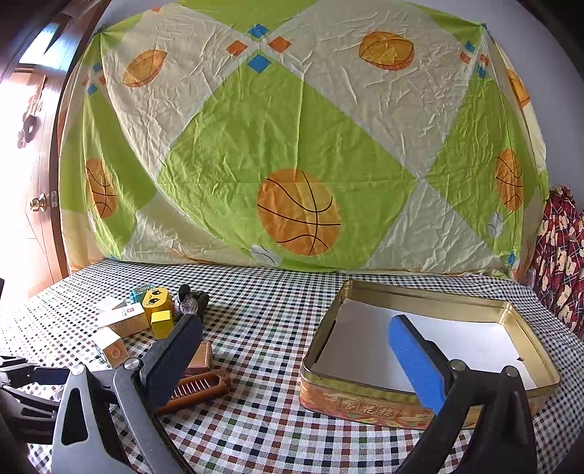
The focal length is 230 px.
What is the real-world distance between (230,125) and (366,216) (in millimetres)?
310

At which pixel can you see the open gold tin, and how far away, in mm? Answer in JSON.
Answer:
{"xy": [468, 344], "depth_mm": 217}

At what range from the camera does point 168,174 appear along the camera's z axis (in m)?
0.398

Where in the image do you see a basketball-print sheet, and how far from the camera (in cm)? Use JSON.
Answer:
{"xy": [299, 145], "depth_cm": 37.4}

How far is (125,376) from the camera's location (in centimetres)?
5.2

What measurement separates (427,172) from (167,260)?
0.604m

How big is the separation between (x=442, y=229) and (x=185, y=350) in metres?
0.493

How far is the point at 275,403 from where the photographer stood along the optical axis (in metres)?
0.172

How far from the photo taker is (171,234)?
45.5 centimetres

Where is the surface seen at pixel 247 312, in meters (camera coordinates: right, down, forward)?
(-0.071, 0.093, 0.326)

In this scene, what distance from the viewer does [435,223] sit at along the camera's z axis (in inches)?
15.78

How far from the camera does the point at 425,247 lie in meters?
0.418

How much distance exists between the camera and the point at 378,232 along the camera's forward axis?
1.357ft

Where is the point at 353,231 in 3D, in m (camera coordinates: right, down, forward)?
(0.112, -0.037, 0.415)

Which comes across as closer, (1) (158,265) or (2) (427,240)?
(2) (427,240)

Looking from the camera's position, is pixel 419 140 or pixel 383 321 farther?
pixel 419 140

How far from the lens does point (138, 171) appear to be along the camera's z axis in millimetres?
411

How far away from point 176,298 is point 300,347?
185mm

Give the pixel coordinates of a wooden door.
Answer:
(33, 183)

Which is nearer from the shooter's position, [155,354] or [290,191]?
[155,354]
